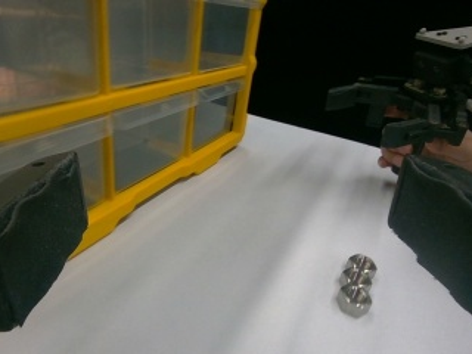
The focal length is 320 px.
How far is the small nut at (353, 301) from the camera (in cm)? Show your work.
Real size ≈ 2.1 cm
Opposite edges: (350, 314), (358, 287)
Size in the image = sqrt((358 - 350)^2 + (314 - 287)^2) = 28 px
Depth = focal length * real size / size in the image = 320 * 2.1 / 28 = 24.0 cm
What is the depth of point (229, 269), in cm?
26.8
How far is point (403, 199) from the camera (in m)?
0.083
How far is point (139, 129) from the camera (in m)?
0.295
